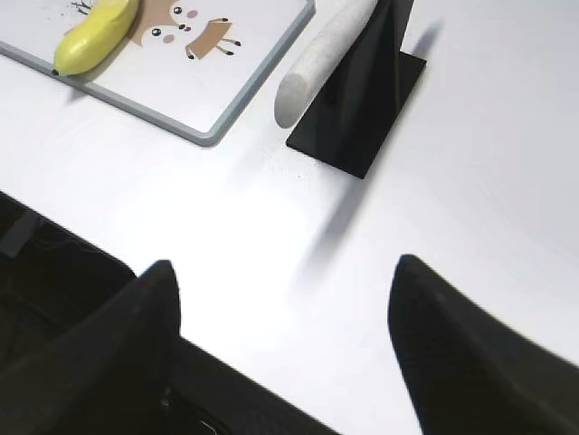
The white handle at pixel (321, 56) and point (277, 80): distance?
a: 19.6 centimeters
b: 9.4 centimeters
a
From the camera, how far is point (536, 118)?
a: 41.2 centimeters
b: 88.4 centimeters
a
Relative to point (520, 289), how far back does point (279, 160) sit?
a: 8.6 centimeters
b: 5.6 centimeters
b
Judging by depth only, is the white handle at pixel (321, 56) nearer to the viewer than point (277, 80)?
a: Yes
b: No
a
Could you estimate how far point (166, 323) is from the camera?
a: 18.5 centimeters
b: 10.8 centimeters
b
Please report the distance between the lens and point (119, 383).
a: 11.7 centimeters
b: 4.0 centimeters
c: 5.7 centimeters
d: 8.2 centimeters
d
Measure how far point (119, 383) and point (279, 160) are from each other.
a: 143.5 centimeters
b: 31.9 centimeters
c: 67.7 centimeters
b
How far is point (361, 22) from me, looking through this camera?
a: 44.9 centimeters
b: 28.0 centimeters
b
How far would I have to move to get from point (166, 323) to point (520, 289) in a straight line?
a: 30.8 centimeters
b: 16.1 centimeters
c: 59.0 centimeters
a
